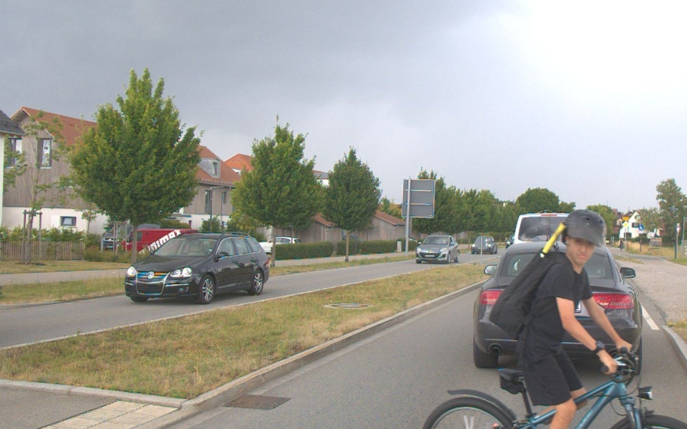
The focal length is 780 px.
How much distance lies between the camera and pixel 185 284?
52.9 ft

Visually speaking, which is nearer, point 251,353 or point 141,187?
point 251,353

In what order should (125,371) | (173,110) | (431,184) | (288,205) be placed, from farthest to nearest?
(431,184), (288,205), (173,110), (125,371)

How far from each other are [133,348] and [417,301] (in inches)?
301

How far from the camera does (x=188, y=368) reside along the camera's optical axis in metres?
8.36

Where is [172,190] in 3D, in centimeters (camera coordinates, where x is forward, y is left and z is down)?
(2688, 581, -78)

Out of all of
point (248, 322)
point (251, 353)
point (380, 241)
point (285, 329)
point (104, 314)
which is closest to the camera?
point (251, 353)

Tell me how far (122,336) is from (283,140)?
29518 millimetres

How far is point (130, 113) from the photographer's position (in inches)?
1060

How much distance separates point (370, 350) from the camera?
10062 mm

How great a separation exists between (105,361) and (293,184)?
97.0 ft

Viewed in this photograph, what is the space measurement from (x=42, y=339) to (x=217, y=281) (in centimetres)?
611

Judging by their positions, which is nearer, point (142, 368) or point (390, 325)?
point (142, 368)

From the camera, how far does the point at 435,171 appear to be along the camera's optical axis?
73.0 m

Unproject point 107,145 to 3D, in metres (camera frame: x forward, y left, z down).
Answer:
(26.80, 7.96, -2.22)

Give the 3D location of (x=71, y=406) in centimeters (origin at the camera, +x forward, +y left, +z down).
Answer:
(666, 229, 154)

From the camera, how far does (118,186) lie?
26.8m

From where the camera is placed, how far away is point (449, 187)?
241 feet

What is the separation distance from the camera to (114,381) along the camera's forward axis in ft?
24.9

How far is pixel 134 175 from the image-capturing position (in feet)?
85.6

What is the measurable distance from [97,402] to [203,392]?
2.98ft

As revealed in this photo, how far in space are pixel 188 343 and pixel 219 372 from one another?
2004mm

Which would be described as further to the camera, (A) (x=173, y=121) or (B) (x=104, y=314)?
(A) (x=173, y=121)
